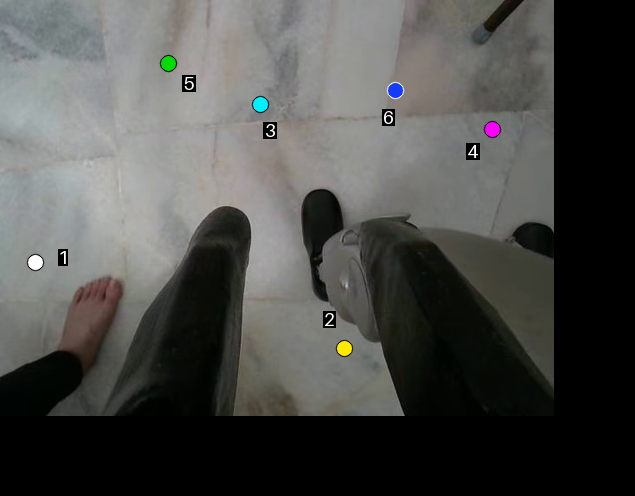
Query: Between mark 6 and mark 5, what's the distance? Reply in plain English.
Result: The distance is about 40.5 centimetres.
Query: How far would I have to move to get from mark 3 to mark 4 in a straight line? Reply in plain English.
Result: About 40.0 centimetres.
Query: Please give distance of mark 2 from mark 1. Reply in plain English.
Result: Approximately 60.9 centimetres.
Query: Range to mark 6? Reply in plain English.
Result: That's 60.1 centimetres.
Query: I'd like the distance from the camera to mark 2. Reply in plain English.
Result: The camera is 62.8 centimetres from mark 2.
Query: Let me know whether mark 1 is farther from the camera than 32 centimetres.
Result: Yes.
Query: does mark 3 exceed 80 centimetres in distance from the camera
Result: No.
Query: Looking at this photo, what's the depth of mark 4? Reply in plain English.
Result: The depth is 59.3 centimetres.
